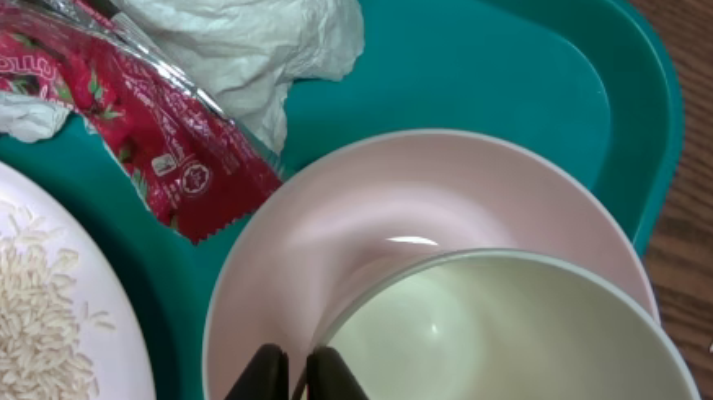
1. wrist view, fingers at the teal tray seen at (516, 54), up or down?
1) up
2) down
1
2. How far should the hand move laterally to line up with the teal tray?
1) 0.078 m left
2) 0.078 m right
2
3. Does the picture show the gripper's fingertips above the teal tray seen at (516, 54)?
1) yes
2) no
2
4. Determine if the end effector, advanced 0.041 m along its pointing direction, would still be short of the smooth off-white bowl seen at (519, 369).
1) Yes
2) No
2
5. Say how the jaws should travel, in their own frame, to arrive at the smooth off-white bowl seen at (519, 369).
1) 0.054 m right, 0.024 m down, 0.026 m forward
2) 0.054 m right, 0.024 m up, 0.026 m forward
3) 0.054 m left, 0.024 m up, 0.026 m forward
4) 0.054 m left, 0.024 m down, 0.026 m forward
1
